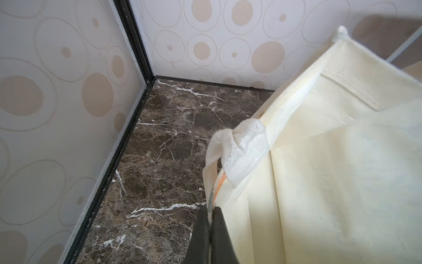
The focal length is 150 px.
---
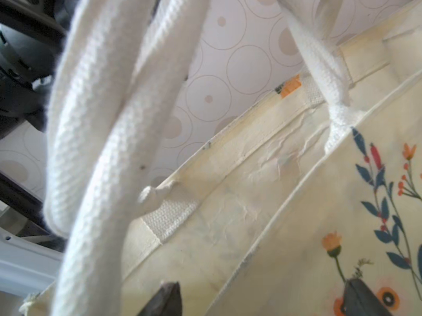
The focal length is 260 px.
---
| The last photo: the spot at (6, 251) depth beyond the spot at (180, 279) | 13 centimeters |
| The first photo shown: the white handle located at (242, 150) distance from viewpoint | 9 centimeters |
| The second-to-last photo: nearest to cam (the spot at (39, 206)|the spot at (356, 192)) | The spot at (356, 192) |
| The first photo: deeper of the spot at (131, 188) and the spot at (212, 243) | The spot at (131, 188) |
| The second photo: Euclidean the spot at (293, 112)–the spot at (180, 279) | 17 centimeters |
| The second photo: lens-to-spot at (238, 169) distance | 25 centimeters |
